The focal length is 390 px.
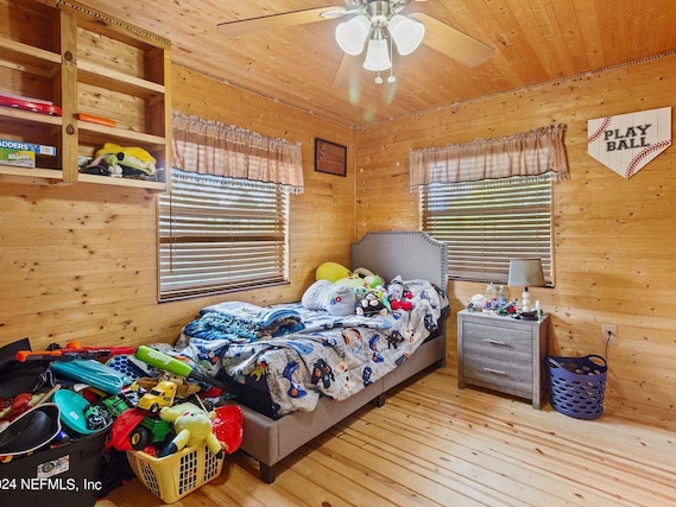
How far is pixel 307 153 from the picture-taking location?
375 cm

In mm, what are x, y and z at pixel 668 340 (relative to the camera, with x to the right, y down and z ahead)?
(2268, 595, 2576)

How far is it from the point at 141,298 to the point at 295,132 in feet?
6.42

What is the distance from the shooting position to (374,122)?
410 cm

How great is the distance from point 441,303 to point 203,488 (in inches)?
88.5

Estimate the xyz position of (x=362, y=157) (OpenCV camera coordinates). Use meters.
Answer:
(0.28, -1.05, 4.22)

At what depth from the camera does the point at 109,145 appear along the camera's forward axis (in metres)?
2.29

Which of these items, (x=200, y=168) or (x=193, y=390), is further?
(x=200, y=168)

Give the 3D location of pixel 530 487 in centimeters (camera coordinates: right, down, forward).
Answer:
(97, 118, 192)

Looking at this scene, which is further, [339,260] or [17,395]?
[339,260]

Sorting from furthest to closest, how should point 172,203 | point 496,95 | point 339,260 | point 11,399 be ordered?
1. point 339,260
2. point 496,95
3. point 172,203
4. point 11,399

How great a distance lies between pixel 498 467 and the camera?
6.86 ft

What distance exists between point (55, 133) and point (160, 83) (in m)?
0.67

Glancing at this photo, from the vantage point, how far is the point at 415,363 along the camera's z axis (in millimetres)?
3165

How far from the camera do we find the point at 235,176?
3107 millimetres

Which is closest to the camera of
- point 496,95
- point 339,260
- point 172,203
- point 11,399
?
point 11,399

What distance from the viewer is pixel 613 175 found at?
9.02ft

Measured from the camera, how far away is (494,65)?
273cm

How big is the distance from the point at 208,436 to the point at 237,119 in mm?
2320

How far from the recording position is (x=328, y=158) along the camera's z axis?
156 inches

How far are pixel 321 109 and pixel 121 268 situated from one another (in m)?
2.24

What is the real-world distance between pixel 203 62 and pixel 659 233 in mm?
3354

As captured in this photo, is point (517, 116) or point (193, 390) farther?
point (517, 116)
